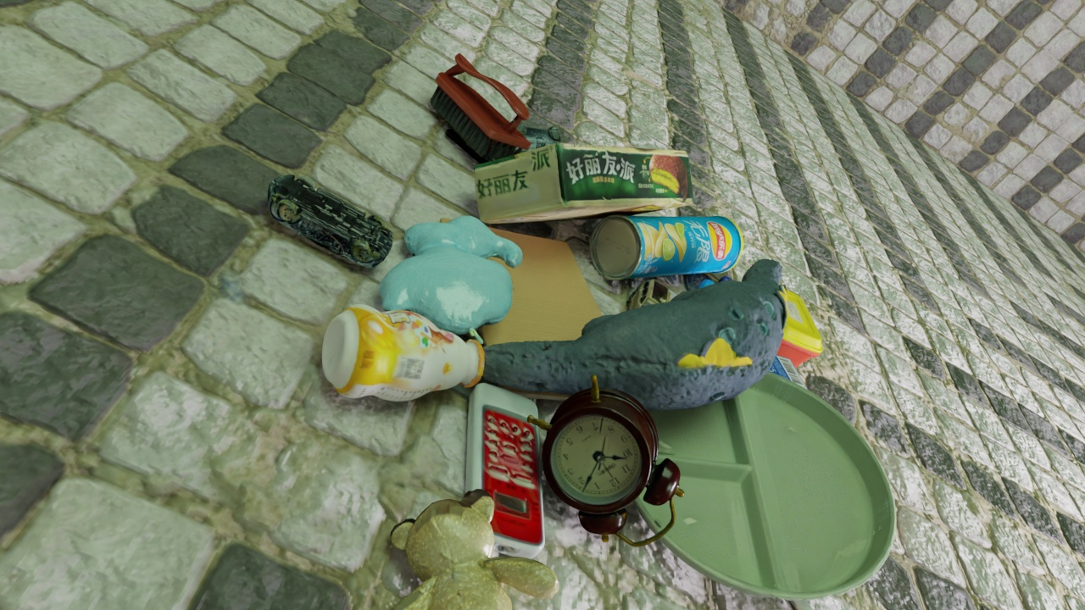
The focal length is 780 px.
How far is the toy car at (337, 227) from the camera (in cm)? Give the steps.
Opposite edges: (267, 188), (389, 253)
Real size across the view ≈ 11.0 cm
Apparent size = √((389 - 267)² + (253 - 188)²) = 138 px
Depth = focal length × real size / apparent size = 780 × 11.0 / 138 = 62.2 cm
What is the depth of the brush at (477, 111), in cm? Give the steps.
Opposite edges: (446, 70), (519, 151)
Real size across the view ≈ 12.1 cm
Apparent size = √((519 - 446)² + (151 - 70)²) = 109 px
Depth = focal length × real size / apparent size = 780 × 12.1 / 109 = 86.6 cm
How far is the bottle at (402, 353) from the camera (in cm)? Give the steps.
Opposite edges: (322, 349), (484, 361)
Real size across the view ≈ 11.3 cm
Apparent size = √((484 - 322)² + (361 - 349)²) = 162 px
Depth = focal length × real size / apparent size = 780 × 11.3 / 162 = 54.4 cm
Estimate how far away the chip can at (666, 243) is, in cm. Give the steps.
Opposite edges: (590, 247), (742, 247)
Real size across the view ≈ 17.4 cm
Apparent size = 742 - 590 = 152 px
Depth = focal length × real size / apparent size = 780 × 17.4 / 152 = 89.3 cm
